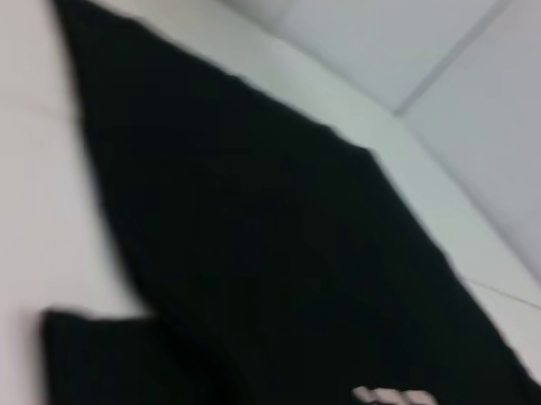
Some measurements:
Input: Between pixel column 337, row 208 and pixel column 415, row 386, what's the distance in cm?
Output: About 22 centimeters.
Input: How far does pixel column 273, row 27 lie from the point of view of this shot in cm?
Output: About 107 centimeters.
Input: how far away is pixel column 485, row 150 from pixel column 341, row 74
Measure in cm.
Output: About 33 centimeters.
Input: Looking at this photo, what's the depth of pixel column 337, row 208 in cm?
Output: About 61 centimeters.
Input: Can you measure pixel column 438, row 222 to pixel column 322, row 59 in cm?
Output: About 46 centimeters.
